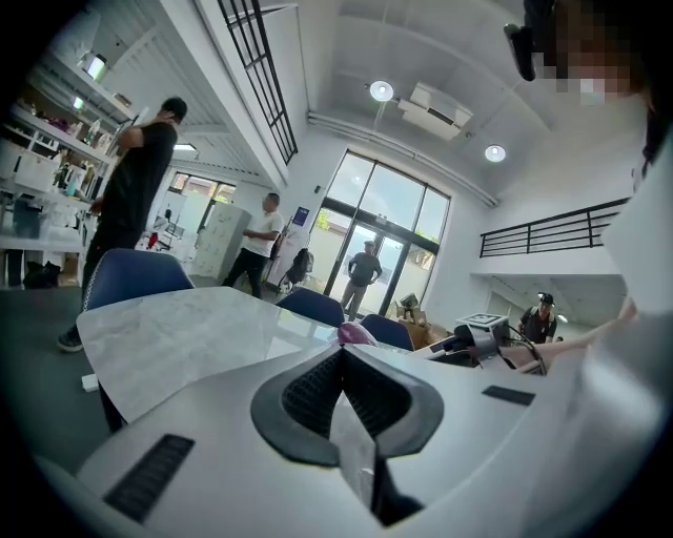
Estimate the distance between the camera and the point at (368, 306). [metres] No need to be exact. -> 4.1 meters
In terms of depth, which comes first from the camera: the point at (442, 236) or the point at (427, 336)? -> the point at (427, 336)
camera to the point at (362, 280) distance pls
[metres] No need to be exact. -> 3.1 meters
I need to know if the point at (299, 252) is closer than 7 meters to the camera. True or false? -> true
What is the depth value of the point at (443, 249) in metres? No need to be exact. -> 3.9 meters
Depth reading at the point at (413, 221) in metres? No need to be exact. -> 4.1 meters
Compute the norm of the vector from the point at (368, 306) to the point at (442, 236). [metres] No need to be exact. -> 2.9 meters
